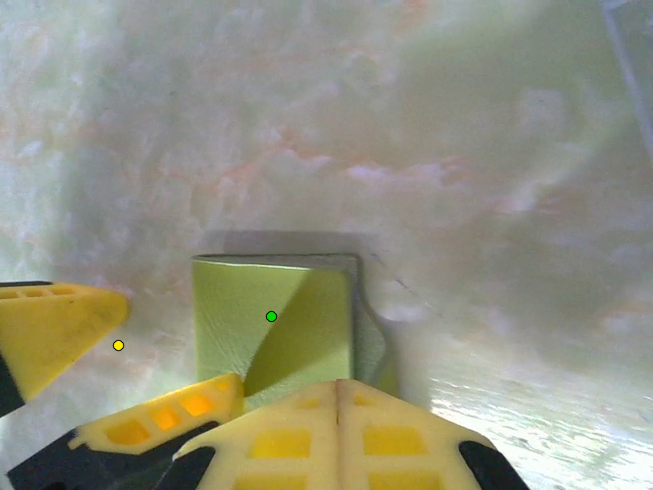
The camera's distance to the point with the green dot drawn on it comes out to 15.1 centimeters.
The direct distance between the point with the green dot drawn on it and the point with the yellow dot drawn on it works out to 12.3 centimeters.
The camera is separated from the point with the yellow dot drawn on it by 22.2 centimeters.
